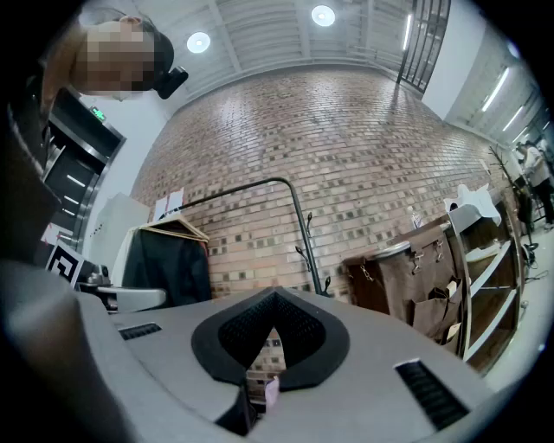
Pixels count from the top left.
- Pick the farther one: point (225, 279) or point (320, 117).
- The more distant is point (320, 117).
- Which one is less deep in the scene, point (329, 113) or point (246, 213)?
- Going with point (246, 213).
- How far back is point (189, 180) relative to point (348, 179), as seen by the camera? No need to be exact.
- Just about 29 centimetres.
- Please compute the straight-line distance between point (320, 117) and point (189, 180). No need to be exact.
- My estimate is 153 centimetres.
- I want to know how far point (222, 144) is from the camera. No need to be exact.
- Close to 124 centimetres.
- Based on this photo, what's the distance between point (348, 179) and point (225, 279)? No need to be exact.
- Estimated: 110 centimetres.
